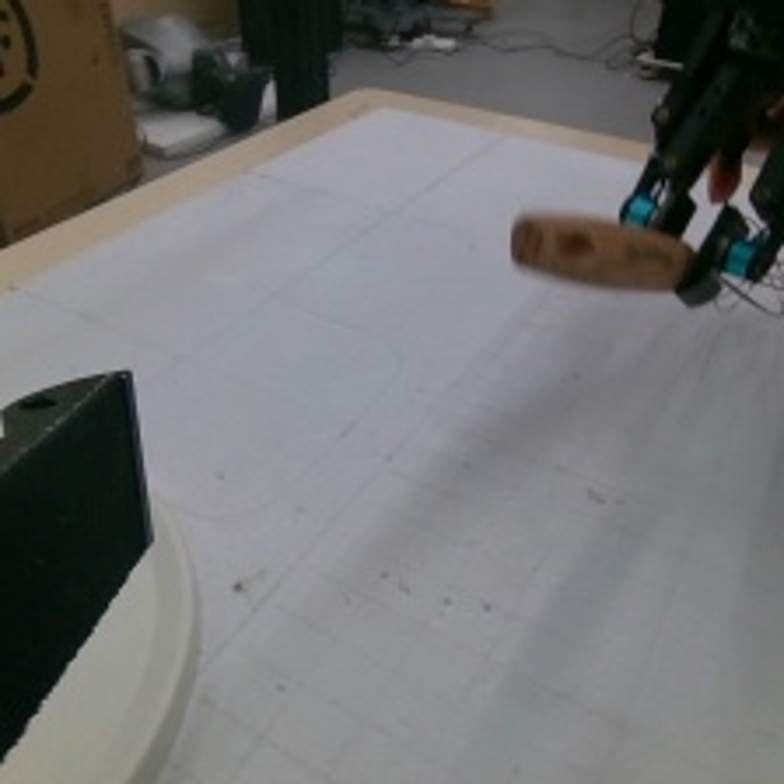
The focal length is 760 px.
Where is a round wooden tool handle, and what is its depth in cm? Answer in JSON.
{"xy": [589, 250], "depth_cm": 26.5}
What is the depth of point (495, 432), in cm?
34.9
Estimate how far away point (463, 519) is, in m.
0.305
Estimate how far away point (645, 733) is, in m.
0.237
